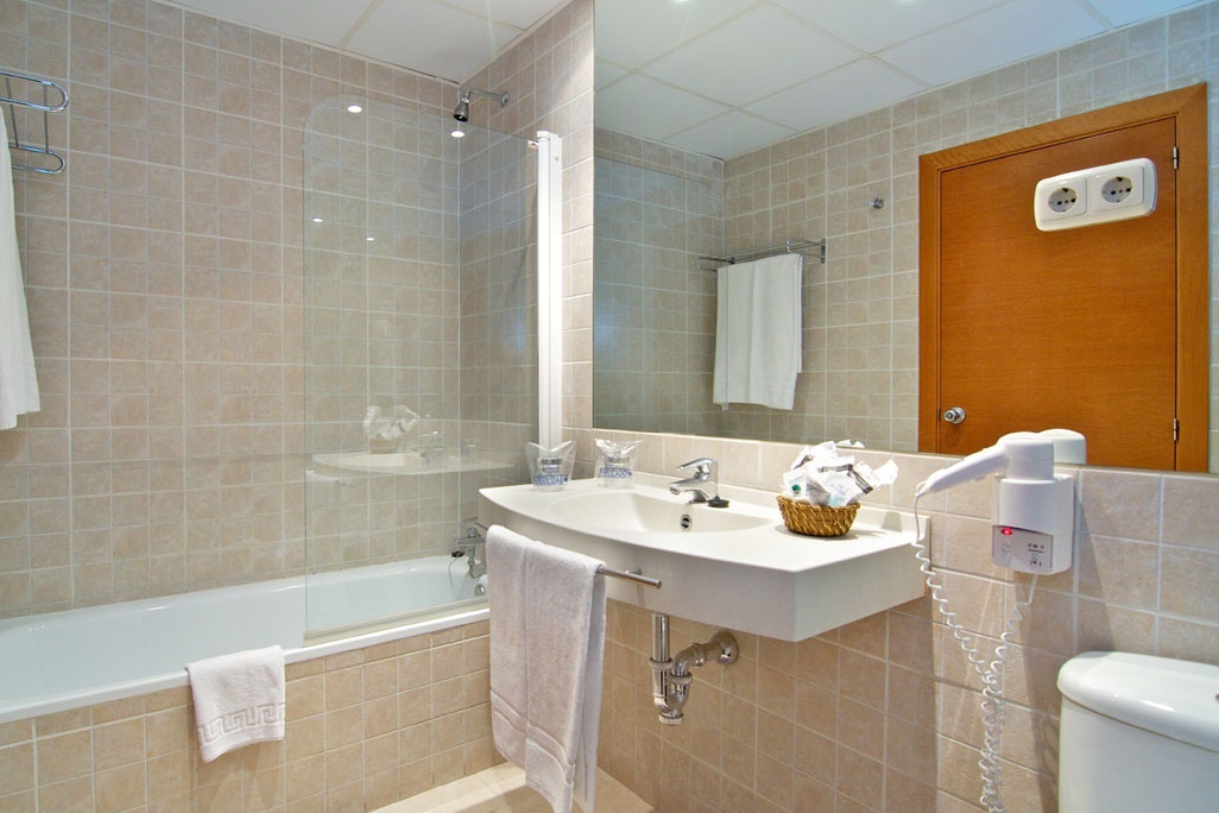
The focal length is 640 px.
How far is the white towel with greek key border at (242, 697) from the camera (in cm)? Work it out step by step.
Endpoints: (230, 653), (247, 746)
True size ≈ 23.2 cm
Apparent size = √((247 − 230)² + (746 − 653)²) = 95 px
Depth = focal length × true size / apparent size = 640 × 23.2 / 95 = 156.3 cm
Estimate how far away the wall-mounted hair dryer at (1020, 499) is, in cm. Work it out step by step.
Endpoints: (914, 501), (1076, 501)
True size ≈ 24.8 cm
Apparent size = 1076 − 914 = 162 px
Depth = focal length × true size / apparent size = 640 × 24.8 / 162 = 98.0 cm
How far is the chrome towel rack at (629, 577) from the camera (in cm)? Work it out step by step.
Endpoints: (597, 569), (662, 584)
True size ≈ 11.7 cm
Apparent size = √((662 − 597)² + (584 − 569)²) = 67 px
Depth = focal length × true size / apparent size = 640 × 11.7 / 67 = 111.8 cm
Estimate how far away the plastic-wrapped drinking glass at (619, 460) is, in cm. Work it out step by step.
Endpoints: (616, 440), (616, 488)
True size ≈ 13.3 cm
Apparent size = 488 − 440 = 48 px
Depth = focal length × true size / apparent size = 640 × 13.3 / 48 = 177.3 cm
